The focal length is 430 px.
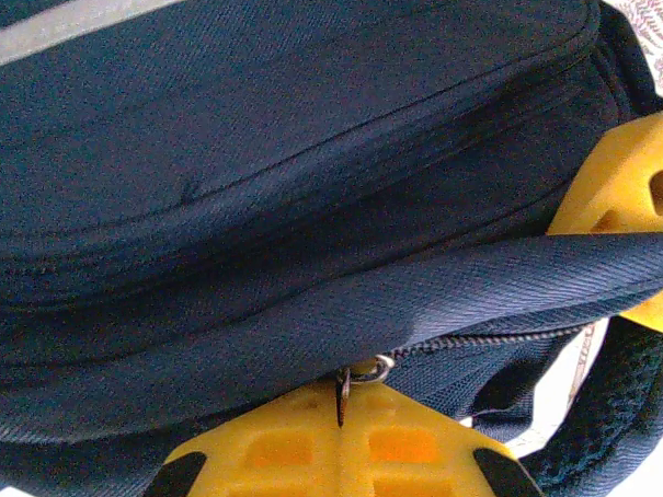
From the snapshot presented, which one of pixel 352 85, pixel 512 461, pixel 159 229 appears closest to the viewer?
pixel 512 461

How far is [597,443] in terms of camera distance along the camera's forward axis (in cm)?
10.8

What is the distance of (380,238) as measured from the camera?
0.330ft

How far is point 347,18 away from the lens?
0.381 feet

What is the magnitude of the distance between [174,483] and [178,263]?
0.147 feet

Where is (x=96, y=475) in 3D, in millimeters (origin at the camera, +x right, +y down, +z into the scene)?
(-49, 47, 88)

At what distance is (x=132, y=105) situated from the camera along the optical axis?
96mm

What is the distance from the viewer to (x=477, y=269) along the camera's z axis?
0.076 metres

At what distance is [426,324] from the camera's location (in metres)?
0.074

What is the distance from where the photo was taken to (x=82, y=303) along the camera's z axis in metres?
0.086

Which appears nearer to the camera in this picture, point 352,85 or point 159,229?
point 159,229

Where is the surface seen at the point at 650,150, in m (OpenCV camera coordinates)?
(0.064, -0.020, 0.085)

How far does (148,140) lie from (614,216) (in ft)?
0.337

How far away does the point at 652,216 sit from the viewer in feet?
0.287

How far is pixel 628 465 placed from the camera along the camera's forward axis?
105 millimetres

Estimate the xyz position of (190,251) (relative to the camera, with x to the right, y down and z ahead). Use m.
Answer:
(-0.030, 0.001, 0.090)

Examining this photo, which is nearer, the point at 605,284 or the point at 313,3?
the point at 605,284

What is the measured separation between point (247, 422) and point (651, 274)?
0.079m

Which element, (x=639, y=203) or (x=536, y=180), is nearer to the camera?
(x=639, y=203)

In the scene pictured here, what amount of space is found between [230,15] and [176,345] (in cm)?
8.1

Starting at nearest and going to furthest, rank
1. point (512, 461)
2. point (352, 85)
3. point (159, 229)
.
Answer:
point (512, 461)
point (159, 229)
point (352, 85)

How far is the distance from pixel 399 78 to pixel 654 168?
60 mm

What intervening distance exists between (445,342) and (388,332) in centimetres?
1.7
